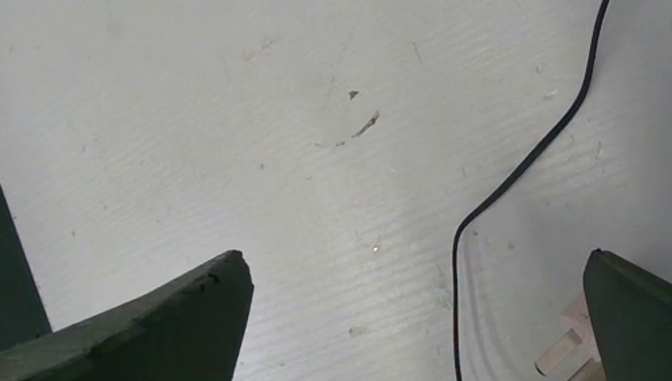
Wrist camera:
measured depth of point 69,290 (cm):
36.2
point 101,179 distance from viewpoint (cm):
34.7
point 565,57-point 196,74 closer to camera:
point 565,57
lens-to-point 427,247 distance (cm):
26.1
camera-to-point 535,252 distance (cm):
23.9
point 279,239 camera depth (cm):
29.6
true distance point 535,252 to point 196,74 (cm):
19.4
